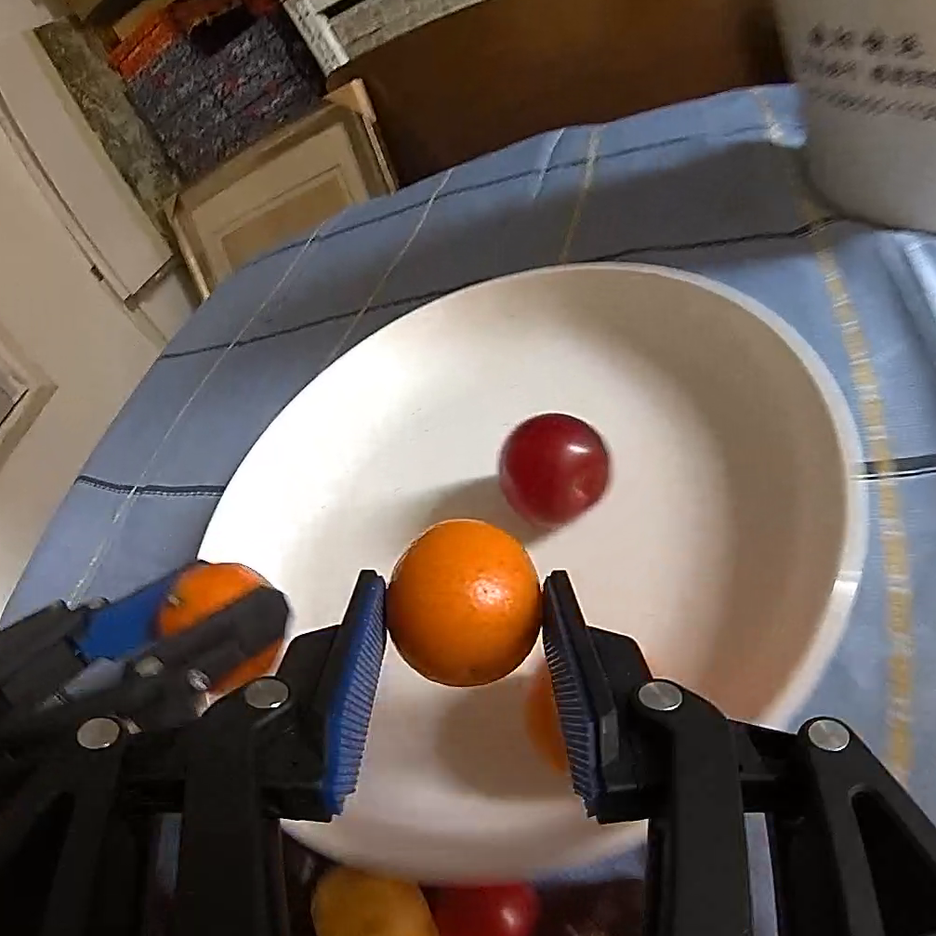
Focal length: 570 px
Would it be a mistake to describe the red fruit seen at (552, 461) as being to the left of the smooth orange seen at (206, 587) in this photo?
Yes

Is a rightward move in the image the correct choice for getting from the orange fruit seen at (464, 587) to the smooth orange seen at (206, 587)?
No

